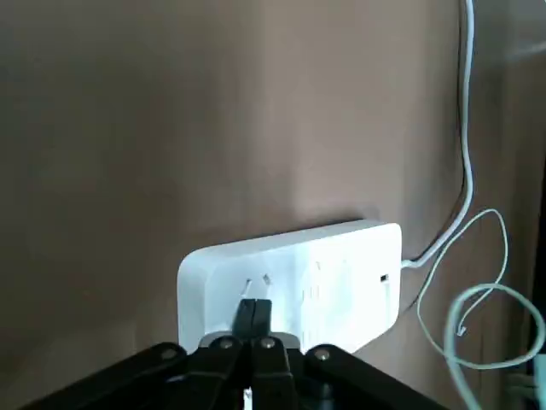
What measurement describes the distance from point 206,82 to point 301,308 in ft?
0.434

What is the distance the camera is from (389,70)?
0.952ft

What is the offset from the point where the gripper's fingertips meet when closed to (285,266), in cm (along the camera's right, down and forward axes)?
(1.4, -2.0, 2.3)

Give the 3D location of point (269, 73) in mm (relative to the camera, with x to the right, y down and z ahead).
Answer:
(-3, -80, 194)

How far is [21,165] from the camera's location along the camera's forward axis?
117mm

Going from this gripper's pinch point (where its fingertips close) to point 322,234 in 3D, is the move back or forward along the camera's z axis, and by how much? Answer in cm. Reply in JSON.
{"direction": "forward", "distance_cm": 5.8}

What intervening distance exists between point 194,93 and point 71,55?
0.053 meters

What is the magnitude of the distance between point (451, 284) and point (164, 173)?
0.434 m

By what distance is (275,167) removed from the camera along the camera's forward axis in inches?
8.01

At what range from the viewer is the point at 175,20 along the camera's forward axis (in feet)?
0.497

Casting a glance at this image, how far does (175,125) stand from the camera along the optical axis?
0.156m

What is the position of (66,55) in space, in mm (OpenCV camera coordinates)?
(-78, -58, 123)

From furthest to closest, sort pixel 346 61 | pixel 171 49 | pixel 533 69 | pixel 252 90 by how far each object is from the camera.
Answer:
pixel 533 69 → pixel 346 61 → pixel 252 90 → pixel 171 49

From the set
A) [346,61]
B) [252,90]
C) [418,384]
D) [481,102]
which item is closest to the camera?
[252,90]

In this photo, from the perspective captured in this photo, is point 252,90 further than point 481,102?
No

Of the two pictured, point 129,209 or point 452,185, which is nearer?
point 129,209

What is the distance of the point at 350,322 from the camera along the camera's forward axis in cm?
22.3

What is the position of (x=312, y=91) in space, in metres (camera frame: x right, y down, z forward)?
(0.026, -0.079, 0.221)

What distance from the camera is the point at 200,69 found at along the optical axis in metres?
0.162

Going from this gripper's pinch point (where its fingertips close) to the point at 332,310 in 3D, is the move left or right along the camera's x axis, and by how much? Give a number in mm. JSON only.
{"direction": "right", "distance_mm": 45}

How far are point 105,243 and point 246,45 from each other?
12.6 centimetres

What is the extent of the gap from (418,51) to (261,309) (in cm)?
31.2

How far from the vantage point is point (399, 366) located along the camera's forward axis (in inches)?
13.92

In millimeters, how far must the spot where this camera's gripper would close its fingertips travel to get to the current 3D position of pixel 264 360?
58

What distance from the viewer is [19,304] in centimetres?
11.9

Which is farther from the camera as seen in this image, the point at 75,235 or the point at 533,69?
the point at 533,69

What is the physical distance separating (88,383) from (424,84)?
0.370 metres
